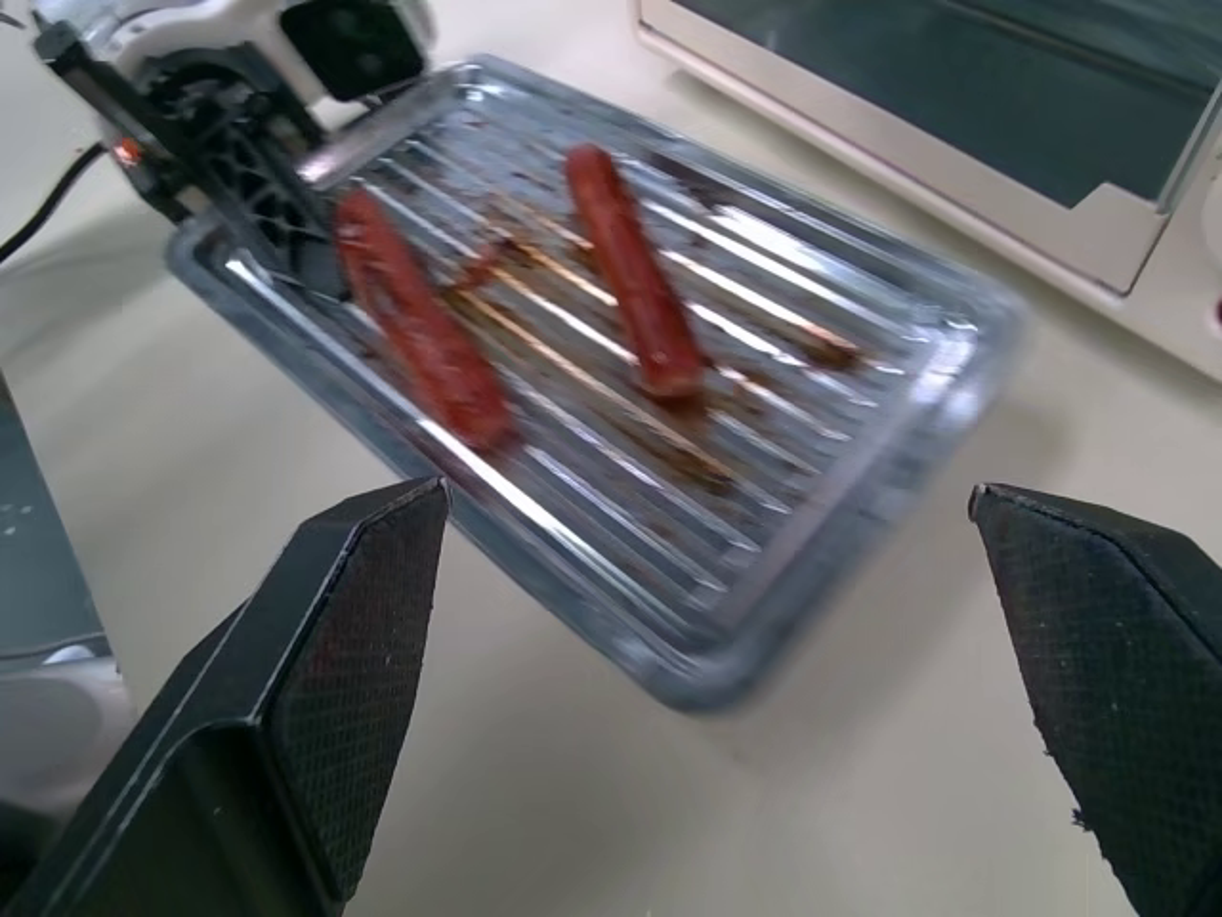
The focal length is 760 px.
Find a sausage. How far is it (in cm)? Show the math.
Position in the image: (652, 306)
Edges: (607, 282), (657, 263)
Size in pixels = √((657 - 607)² + (282 - 263)²) = 53 px
Actual size ≈ 1.9 cm
Depth = focal length × actual size / size in pixels = 760 × 1.9 / 53 = 27.2 cm
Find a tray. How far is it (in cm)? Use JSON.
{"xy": [684, 535], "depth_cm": 22.5}
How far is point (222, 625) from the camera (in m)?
0.066
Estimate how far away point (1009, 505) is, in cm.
9.1
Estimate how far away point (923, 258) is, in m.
0.256
